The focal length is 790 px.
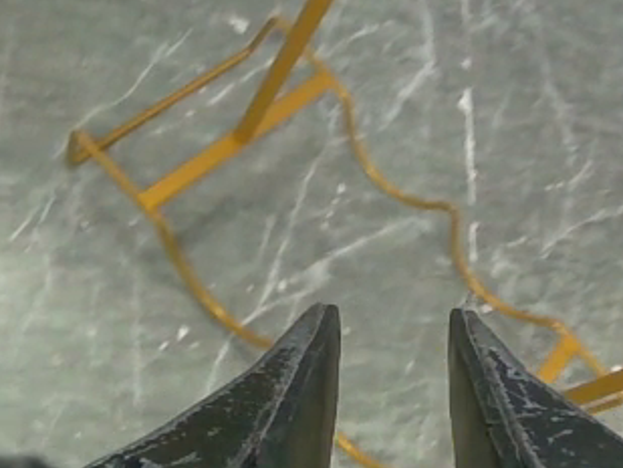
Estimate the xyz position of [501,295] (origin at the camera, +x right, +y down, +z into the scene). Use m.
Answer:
(0.133, 0.043, 0.540)

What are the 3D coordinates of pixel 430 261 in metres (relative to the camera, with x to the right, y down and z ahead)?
(0.082, 0.018, 0.532)

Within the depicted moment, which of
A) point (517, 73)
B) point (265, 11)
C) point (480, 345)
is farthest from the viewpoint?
point (517, 73)

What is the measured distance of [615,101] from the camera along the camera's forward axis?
65.0cm

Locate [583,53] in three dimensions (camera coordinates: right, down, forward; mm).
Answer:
(235, -156, 659)

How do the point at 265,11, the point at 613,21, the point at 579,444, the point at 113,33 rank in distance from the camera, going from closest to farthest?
the point at 579,444 → the point at 113,33 → the point at 265,11 → the point at 613,21

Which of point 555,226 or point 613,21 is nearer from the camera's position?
point 555,226

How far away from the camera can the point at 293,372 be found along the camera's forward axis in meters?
0.113

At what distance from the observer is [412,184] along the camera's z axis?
55.1 cm

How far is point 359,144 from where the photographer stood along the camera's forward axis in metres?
0.548

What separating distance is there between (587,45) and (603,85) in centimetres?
4.0

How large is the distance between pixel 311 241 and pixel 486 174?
0.503ft

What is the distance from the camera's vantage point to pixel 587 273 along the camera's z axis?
573 millimetres

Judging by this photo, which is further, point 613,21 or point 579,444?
point 613,21

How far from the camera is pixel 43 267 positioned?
1.480 feet

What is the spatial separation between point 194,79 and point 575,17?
13.89 inches

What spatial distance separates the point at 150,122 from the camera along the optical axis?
1.652 ft

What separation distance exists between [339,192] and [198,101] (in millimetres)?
108

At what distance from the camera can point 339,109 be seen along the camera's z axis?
21.79 inches

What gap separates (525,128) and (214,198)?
257mm

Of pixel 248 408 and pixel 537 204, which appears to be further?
pixel 537 204

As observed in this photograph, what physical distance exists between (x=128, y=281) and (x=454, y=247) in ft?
0.715

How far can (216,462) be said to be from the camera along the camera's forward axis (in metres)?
0.080
